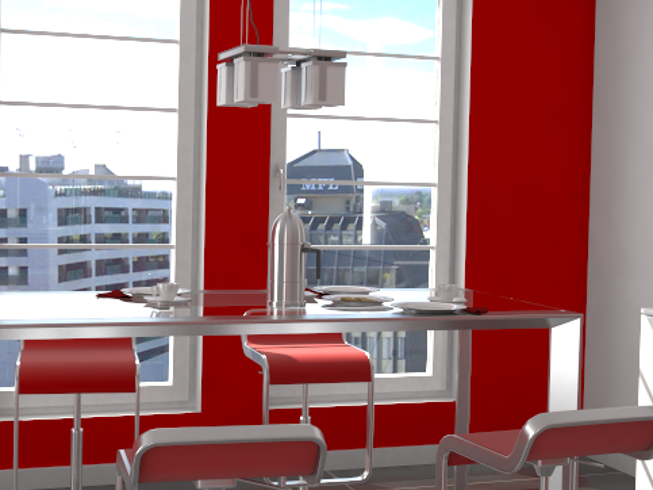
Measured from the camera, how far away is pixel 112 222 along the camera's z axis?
5395 mm

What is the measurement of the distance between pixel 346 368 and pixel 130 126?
69.5 inches

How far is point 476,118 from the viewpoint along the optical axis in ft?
19.1

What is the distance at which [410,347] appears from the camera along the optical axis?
5.91 metres

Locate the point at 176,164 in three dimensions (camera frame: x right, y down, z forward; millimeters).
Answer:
(-682, -367, 5461)

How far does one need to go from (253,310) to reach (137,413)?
2.93 feet

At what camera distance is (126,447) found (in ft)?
17.6

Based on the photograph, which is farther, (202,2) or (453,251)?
(453,251)

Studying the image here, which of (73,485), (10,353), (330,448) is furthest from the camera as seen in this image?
(330,448)

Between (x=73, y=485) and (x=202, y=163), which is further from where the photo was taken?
(x=202, y=163)

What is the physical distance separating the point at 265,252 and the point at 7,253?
3.74ft

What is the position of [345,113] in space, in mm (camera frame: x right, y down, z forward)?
(91, -631, 5723)

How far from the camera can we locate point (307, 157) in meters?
5.68

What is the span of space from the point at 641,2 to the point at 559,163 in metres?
0.88

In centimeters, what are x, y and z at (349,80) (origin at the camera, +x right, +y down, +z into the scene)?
(11, -79, 572)

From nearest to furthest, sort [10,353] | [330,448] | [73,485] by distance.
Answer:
[73,485], [10,353], [330,448]

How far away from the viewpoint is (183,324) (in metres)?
3.03

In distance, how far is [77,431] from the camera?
4.12 m

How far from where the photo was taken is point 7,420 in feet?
17.0

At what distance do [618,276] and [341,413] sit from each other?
1.50 metres

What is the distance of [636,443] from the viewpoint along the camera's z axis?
2842 millimetres

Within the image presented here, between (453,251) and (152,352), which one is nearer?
(152,352)

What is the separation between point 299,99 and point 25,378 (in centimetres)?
130
